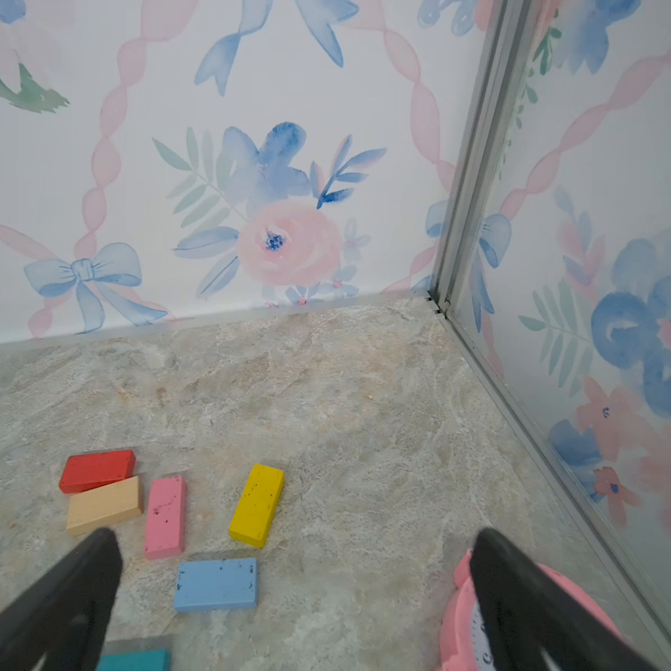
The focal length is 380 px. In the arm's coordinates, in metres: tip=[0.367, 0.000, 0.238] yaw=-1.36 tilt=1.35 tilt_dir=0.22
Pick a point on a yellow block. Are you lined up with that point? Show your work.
Yellow block: at (250, 525)
Where the gripper would land if lowered straight down: below the picture
Offset right in the picture ≈ -0.050 m
Offset up in the picture ≈ 0.107 m
Picture right, in the arm's axes = (cos(yaw), sin(yaw)) = (cos(-1.36), sin(-1.36)) = (0.209, -0.978)
Picture up, in the arm's axes = (-sin(yaw), cos(yaw)) = (0.978, 0.209)
Move = offset right × picture right + offset up × picture up = -0.050 × (0.209, -0.978) + 0.107 × (0.978, 0.209) = (0.094, 0.071) m
New position = tip + move = (0.367, 0.000) + (0.094, 0.071) = (0.461, 0.071) m
Length of the move = √(0.094² + 0.071²) = 0.118 m
Lined up (within 0.02 m)? 0.118 ≥ 0.02, so no
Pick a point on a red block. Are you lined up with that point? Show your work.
Red block: at (97, 469)
Where the gripper would land if lowered straight down: below the picture
Offset right in the picture ≈ -0.198 m
Offset up in the picture ≈ 0.155 m
Picture right, in the arm's axes = (cos(yaw), sin(yaw)) = (cos(-1.36), sin(-1.36)) = (0.209, -0.978)
Picture up, in the arm's axes = (-sin(yaw), cos(yaw)) = (0.978, 0.209)
Move = offset right × picture right + offset up × picture up = -0.198 × (0.209, -0.978) + 0.155 × (0.978, 0.209) = (0.110, 0.226) m
New position = tip + move = (0.367, 0.000) + (0.110, 0.226) = (0.477, 0.226) m
Length of the move = √(0.110² + 0.226²) = 0.251 m
Lined up (within 0.02 m)? 0.251 ≥ 0.02, so no
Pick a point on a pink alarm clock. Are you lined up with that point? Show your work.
Pink alarm clock: at (463, 637)
Where the gripper would land if lowered straight down: below the picture
Offset right in the picture ≈ 0.096 m
Offset up in the picture ≈ 0.032 m
Picture right, in the arm's axes = (cos(yaw), sin(yaw)) = (cos(-1.36), sin(-1.36)) = (0.209, -0.978)
Picture up, in the arm's axes = (-sin(yaw), cos(yaw)) = (0.978, 0.209)
Move = offset right × picture right + offset up × picture up = 0.096 × (0.209, -0.978) + 0.032 × (0.978, 0.209) = (0.051, -0.087) m
New position = tip + move = (0.367, 0.000) + (0.051, -0.087) = (0.418, -0.087) m
Length of the move = √(0.051² + (-0.087)²) = 0.101 m
Lined up (within 0.02 m)? 0.101 ≥ 0.02, so no
